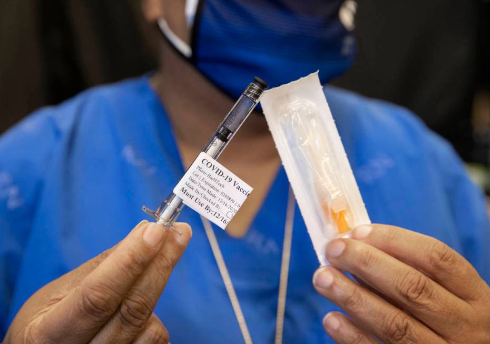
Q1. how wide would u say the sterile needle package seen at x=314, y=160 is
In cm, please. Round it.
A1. ~4 cm

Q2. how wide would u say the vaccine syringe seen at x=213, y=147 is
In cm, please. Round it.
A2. ~1 cm

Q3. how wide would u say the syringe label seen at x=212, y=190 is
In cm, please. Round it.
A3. ~4 cm

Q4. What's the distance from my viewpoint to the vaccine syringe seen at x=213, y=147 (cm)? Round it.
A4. ~42 cm

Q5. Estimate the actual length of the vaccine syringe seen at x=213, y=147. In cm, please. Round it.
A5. ~10 cm

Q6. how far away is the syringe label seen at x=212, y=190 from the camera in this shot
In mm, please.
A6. ~418 mm

